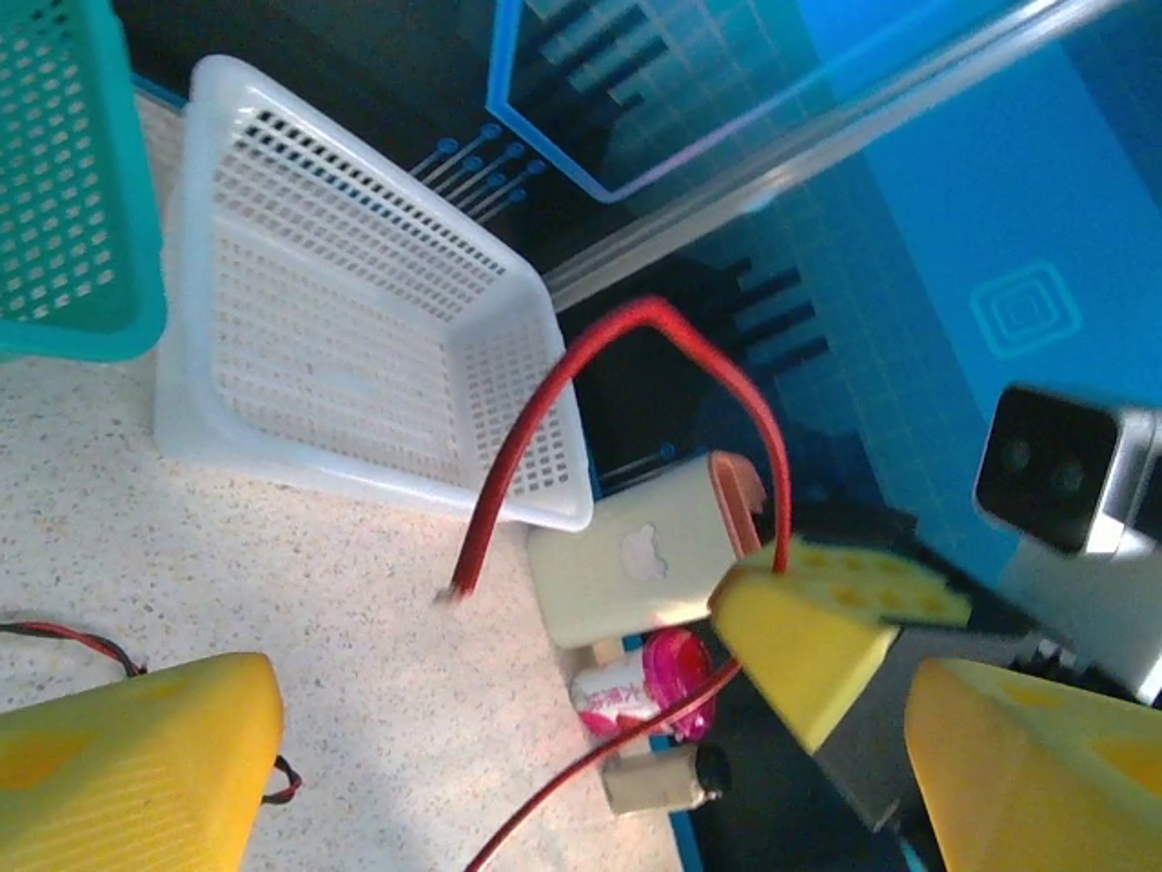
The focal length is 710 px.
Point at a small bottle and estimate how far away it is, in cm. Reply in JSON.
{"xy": [676, 780], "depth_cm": 60.2}
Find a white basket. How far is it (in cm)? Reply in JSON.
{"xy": [356, 346], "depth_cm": 56.9}
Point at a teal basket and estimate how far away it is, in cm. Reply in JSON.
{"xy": [82, 295], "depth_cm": 32.4}
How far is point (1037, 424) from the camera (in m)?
0.192
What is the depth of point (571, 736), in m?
0.624
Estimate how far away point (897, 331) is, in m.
0.714
